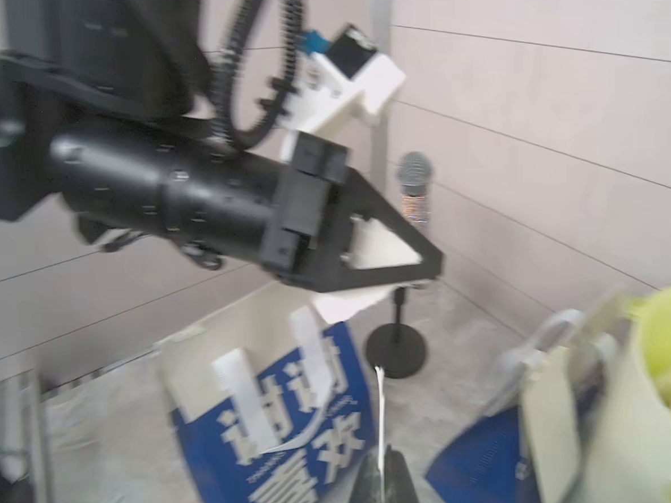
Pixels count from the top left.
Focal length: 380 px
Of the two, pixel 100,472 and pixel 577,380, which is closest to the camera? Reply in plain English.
Pixel 577,380 is in front.
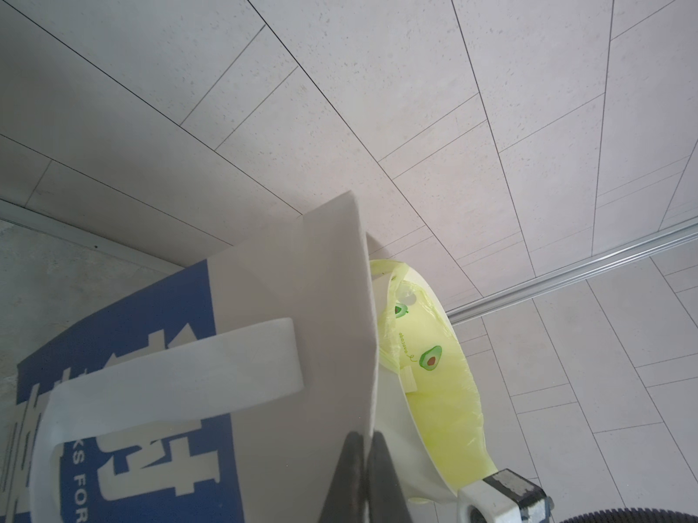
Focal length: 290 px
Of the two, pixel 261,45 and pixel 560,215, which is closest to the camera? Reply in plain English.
Pixel 261,45 is in front.
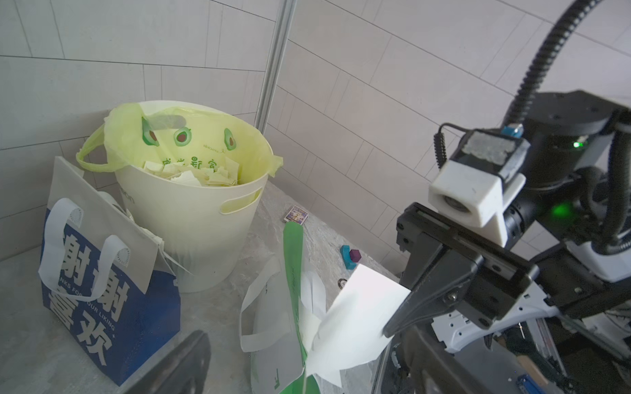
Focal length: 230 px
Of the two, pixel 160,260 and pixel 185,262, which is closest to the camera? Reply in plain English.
Pixel 160,260 is in front.
